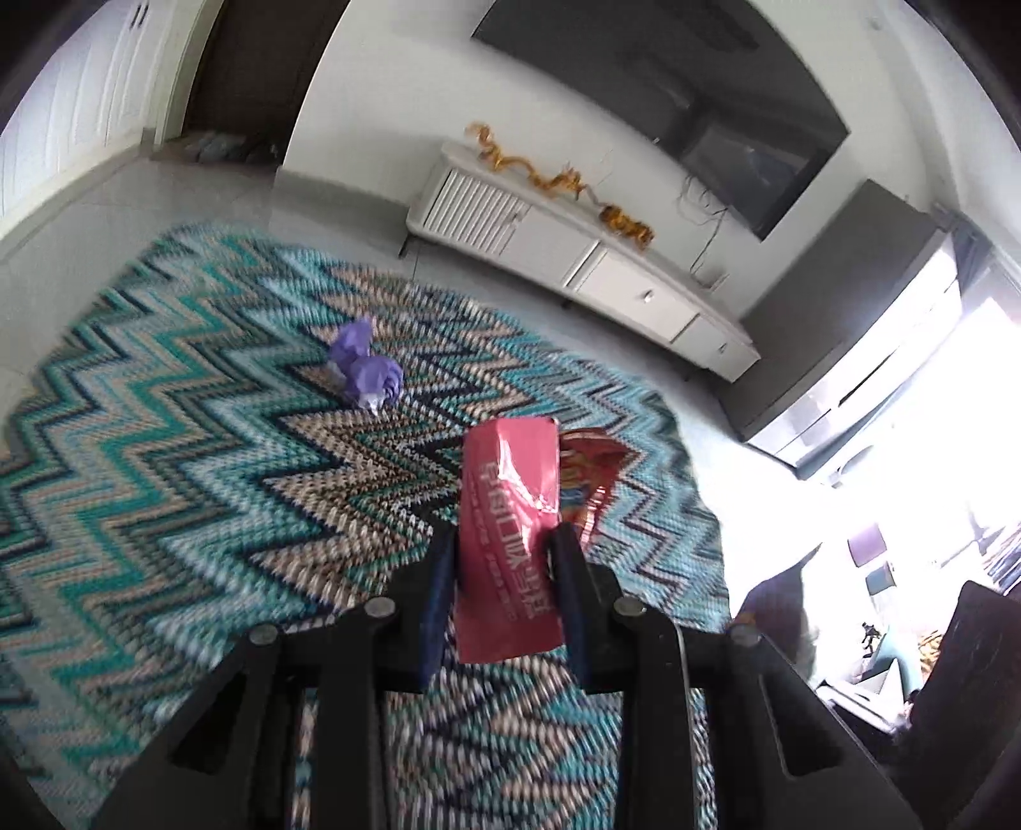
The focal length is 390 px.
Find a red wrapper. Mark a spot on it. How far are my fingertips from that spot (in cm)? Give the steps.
Where the fingertips would meet: at (504, 532), depth ≈ 13.1 cm
Red wrapper: at (505, 609), depth ≈ 10.7 cm
Ahead = object depth − fingertip depth = 10.7 − 13.1 = -2.4 cm
Right of the fingertips ≈ 0.0 cm
Down from the fingertips ≈ 1.8 cm
Straight-line distance = √(ahead² + right² + down²) = √((-2.4)² + 0.0² + 1.8²) = 3.0 cm
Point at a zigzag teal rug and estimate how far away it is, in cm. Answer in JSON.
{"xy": [193, 488], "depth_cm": 15.3}
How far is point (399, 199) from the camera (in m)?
1.316
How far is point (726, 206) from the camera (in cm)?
134.1
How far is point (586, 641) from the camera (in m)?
0.075
